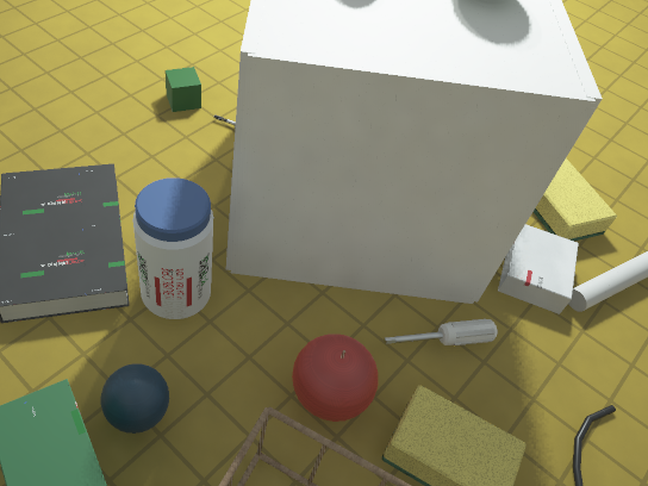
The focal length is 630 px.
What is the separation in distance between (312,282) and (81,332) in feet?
0.775

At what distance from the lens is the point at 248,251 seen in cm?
62.7

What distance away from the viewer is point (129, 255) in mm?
647

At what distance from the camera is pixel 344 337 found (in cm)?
55.4

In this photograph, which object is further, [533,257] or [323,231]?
[533,257]

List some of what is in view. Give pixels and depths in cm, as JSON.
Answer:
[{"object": "sponge", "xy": [573, 206], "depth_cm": 75.2}, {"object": "screwdriver", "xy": [454, 334], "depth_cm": 62.7}, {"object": "ball", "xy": [135, 398], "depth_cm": 49.5}]

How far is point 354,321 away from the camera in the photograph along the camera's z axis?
2.107ft

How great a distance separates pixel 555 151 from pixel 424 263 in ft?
0.558

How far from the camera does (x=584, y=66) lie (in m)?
0.507

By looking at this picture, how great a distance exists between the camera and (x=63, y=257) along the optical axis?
59.8cm

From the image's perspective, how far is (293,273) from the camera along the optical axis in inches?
25.63

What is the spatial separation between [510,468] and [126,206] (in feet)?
1.513

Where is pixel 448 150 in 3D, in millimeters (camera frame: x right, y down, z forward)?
(100, -75, 518)

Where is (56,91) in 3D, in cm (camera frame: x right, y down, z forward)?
(-34.9, -19.8, 79.3)

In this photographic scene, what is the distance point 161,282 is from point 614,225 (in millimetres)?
549

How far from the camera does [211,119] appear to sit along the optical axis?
2.636 feet
